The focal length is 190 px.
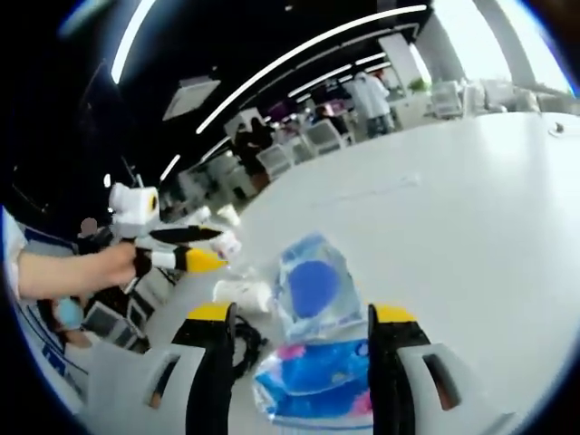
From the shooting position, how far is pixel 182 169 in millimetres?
4361

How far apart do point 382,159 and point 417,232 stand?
1.391 feet

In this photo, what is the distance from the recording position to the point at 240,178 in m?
4.487

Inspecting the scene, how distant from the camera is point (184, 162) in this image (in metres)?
4.370

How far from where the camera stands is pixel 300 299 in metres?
0.271

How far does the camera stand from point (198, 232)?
0.992 feet

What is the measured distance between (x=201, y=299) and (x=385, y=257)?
1.423 ft

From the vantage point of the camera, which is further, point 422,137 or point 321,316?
point 422,137

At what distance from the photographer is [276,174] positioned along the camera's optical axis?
3.045 m

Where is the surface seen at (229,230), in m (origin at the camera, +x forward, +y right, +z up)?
(0.386, -0.146, -0.020)

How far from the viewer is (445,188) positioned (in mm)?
310

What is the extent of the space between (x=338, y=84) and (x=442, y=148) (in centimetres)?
304.9

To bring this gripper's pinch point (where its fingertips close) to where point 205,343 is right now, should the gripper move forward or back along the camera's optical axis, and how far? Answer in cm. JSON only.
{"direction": "back", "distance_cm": 6.5}

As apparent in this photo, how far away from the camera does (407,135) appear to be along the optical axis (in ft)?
2.341

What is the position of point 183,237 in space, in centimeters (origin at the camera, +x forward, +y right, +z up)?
(28.6, -19.8, -2.8)

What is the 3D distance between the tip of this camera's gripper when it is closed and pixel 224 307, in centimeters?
6.3

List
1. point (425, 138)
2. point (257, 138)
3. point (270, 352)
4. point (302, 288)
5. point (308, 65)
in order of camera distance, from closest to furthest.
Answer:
point (270, 352)
point (302, 288)
point (425, 138)
point (257, 138)
point (308, 65)

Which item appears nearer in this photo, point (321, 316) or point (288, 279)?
point (321, 316)

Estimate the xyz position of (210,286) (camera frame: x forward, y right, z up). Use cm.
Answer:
(45.0, -23.4, -17.4)

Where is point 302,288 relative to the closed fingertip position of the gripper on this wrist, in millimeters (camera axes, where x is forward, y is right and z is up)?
(160, -6, -50)

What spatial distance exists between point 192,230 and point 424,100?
3267 millimetres

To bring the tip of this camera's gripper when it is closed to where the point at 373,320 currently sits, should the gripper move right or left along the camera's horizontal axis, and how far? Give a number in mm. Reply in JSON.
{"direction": "right", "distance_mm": 26}

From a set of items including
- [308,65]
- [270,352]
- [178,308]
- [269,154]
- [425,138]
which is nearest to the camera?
[270,352]

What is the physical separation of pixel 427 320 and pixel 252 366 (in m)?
0.231

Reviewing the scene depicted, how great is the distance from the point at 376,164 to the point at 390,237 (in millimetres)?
385

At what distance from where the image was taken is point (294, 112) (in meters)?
3.311

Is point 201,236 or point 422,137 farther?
point 422,137
